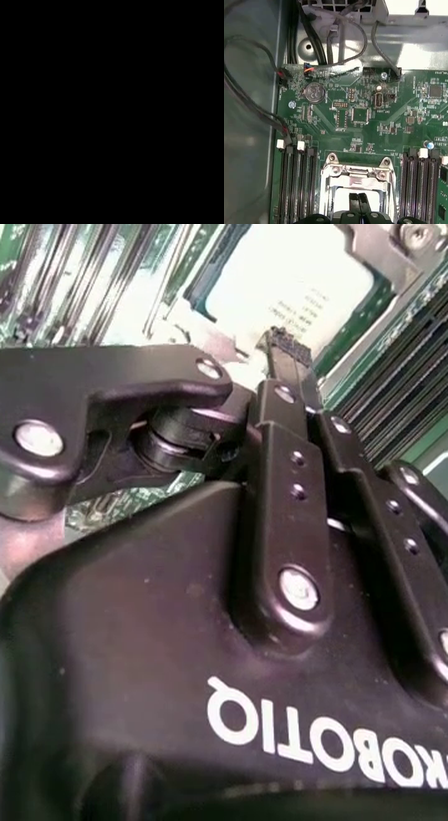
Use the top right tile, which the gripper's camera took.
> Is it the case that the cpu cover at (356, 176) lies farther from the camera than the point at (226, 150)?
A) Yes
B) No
A
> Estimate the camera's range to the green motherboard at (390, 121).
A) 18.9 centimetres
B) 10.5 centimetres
A
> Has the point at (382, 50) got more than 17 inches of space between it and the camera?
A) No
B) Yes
A
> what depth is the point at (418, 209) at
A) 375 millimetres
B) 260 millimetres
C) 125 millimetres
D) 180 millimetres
D
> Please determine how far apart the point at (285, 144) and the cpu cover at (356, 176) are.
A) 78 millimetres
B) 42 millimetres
A
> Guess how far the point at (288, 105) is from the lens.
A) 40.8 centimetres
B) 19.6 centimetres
B
